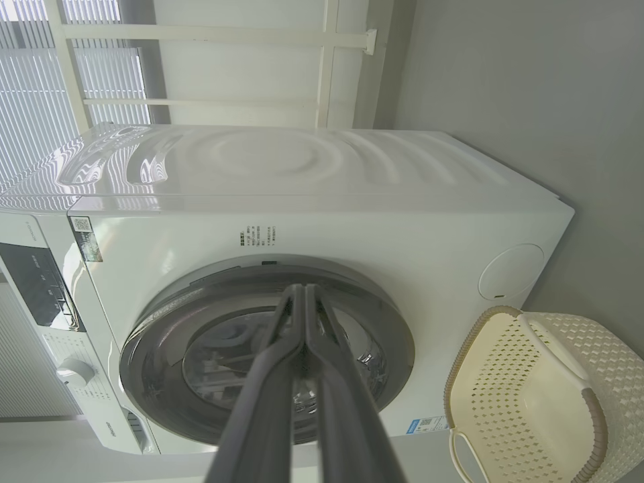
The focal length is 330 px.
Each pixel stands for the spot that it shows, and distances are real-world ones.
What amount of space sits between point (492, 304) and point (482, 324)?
6.7 centimetres

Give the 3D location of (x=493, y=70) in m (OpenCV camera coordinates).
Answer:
(0.346, -0.347, 0.719)

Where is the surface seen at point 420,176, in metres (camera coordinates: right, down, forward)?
(0.162, -0.109, 0.577)

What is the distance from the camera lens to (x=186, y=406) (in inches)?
21.99

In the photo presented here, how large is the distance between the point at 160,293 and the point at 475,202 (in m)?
0.468

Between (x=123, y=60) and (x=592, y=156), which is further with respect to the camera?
(x=123, y=60)

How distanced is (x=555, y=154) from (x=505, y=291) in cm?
23.4

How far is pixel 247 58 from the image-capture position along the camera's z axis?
1200 mm

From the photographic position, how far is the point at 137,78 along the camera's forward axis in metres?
1.185

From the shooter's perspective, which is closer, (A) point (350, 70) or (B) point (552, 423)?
(B) point (552, 423)

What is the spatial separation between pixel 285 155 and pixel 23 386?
2471mm

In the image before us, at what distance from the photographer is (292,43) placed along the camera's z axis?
1.176m

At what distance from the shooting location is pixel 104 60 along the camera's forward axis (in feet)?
3.741

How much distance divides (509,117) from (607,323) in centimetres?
40.5

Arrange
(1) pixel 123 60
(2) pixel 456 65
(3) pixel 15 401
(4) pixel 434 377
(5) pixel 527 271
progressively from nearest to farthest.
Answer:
(5) pixel 527 271 < (4) pixel 434 377 < (2) pixel 456 65 < (1) pixel 123 60 < (3) pixel 15 401

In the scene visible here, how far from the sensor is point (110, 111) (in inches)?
47.73

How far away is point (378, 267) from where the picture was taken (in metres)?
0.485

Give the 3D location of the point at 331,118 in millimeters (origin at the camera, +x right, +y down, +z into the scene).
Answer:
(28, -486, 1351)

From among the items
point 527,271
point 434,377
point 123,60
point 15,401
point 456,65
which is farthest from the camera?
point 15,401

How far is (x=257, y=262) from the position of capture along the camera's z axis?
1.412 feet

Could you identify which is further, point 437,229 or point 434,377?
point 434,377

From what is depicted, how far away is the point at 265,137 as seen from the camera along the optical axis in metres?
0.710

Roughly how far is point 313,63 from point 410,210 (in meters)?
1.003
